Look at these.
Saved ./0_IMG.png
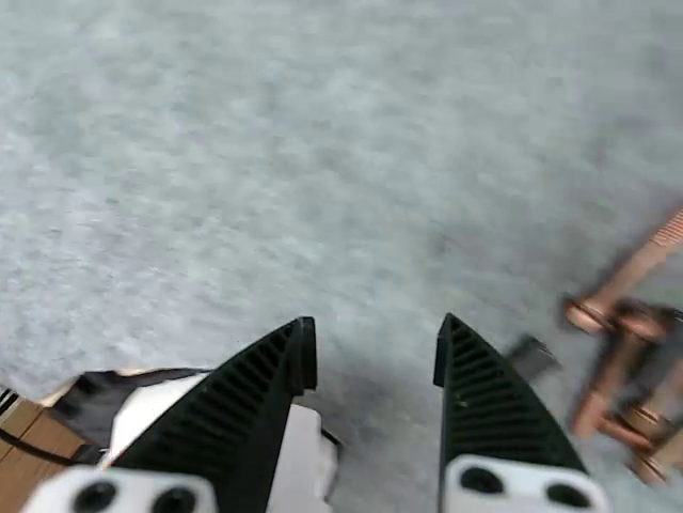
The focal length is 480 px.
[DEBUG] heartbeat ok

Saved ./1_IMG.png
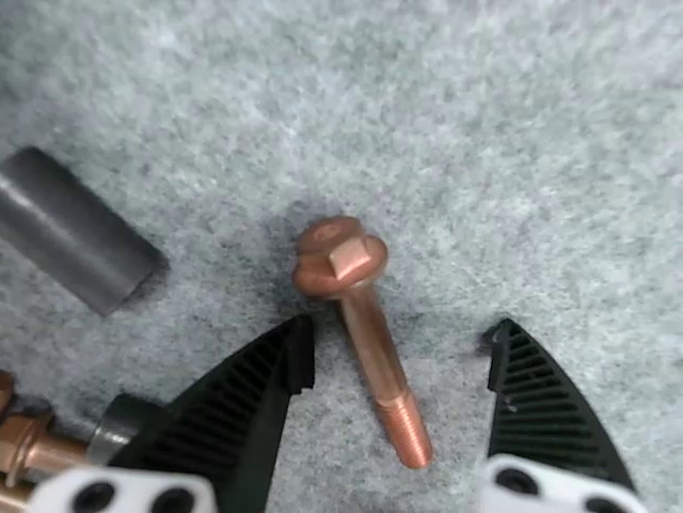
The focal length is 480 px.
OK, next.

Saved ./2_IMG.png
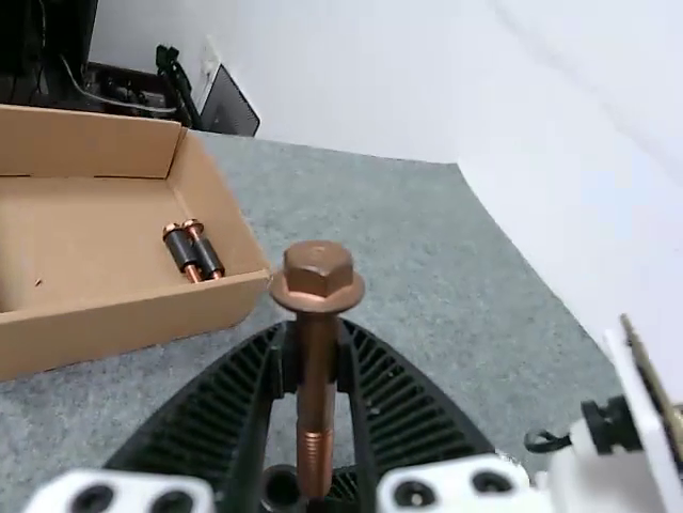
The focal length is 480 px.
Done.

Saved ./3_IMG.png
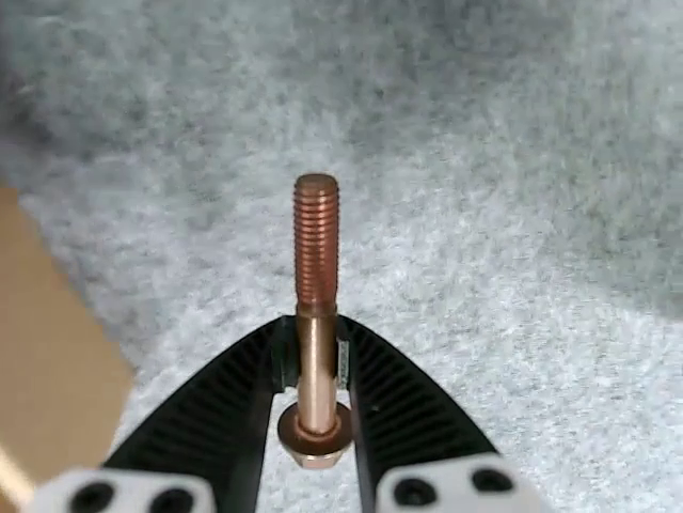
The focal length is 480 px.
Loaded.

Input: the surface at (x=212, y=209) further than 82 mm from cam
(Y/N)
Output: Y
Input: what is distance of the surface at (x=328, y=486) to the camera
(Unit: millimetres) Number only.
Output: 225
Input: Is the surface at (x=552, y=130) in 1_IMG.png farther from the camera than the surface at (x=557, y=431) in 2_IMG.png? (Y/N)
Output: N
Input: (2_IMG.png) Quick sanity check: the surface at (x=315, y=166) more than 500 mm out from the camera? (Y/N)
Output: Y
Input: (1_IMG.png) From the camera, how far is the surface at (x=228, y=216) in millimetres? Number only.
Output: 105
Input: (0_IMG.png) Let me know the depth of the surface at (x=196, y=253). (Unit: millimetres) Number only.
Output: 210
